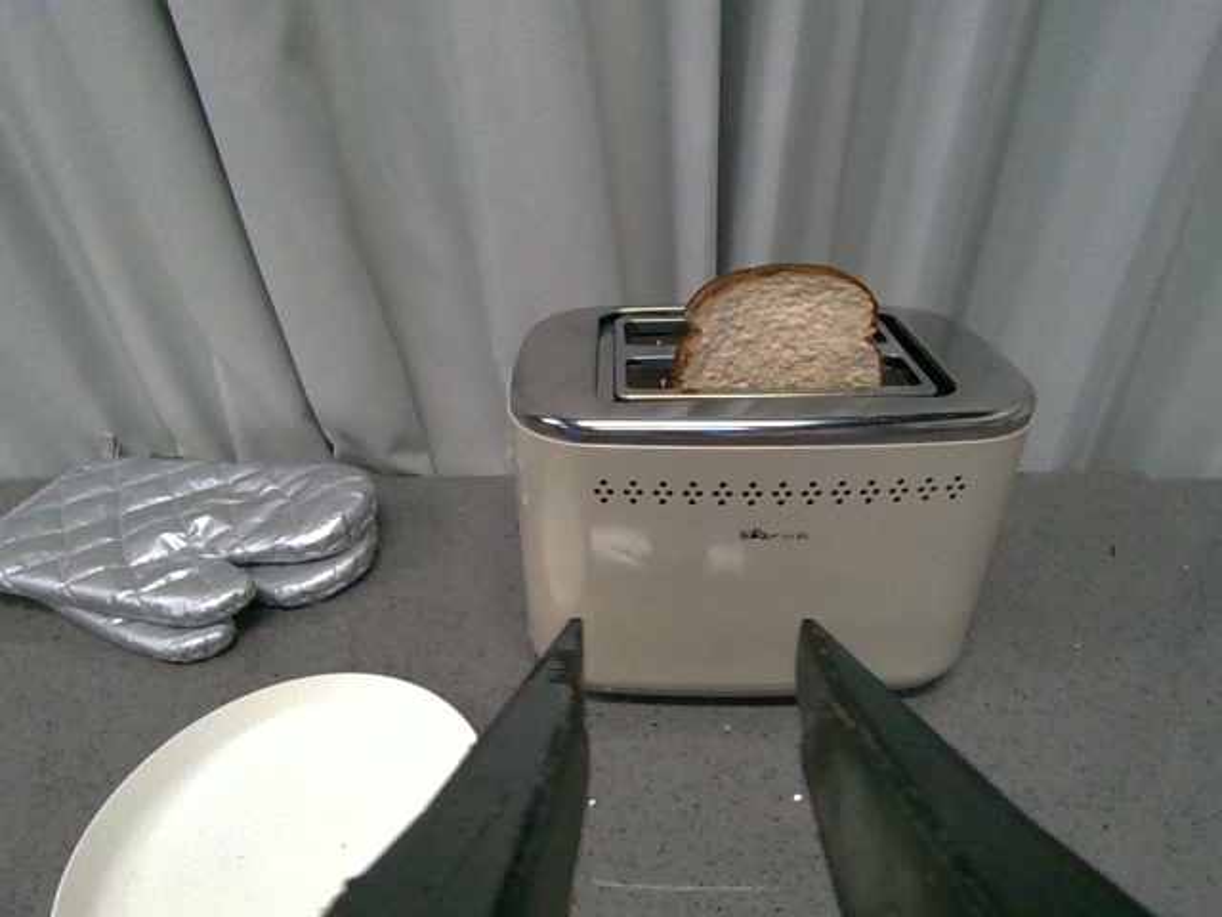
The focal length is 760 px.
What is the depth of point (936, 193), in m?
0.532
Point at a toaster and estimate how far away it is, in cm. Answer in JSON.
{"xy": [694, 524], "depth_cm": 35.3}
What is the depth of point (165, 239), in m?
0.527
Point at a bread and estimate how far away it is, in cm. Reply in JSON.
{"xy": [774, 325], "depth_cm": 37.0}
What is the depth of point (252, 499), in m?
0.539
